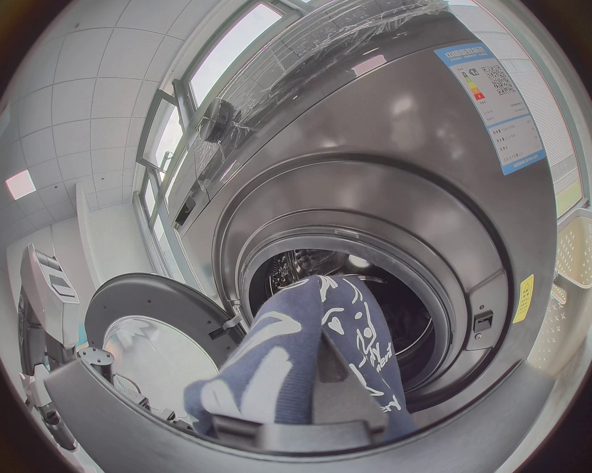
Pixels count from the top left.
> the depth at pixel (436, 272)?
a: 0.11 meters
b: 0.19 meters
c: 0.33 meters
a
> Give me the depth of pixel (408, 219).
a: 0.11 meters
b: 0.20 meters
a
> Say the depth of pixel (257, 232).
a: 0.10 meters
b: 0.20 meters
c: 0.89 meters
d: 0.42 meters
b
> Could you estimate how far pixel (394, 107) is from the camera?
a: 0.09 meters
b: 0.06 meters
a
